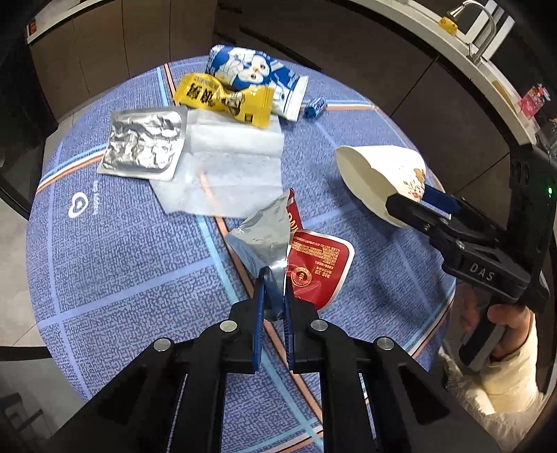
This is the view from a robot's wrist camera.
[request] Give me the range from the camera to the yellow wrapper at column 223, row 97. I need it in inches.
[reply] 7.0in.
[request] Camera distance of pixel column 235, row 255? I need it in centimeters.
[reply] 16.0cm.
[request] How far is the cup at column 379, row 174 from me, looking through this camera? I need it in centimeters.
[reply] 15.1cm.
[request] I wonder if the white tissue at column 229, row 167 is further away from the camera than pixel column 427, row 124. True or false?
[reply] False.
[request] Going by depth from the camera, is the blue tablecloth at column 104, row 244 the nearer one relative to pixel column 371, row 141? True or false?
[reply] True.
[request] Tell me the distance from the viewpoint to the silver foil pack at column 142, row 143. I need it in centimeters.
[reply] 15.3cm.
